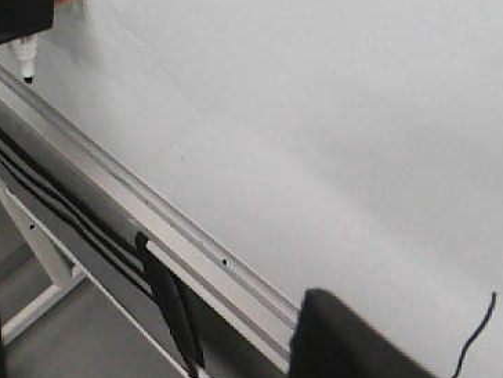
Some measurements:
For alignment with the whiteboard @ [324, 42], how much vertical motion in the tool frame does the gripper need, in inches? 1.4 up
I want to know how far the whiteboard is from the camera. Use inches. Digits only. 7.6
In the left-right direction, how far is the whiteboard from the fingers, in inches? 1.9 to the right
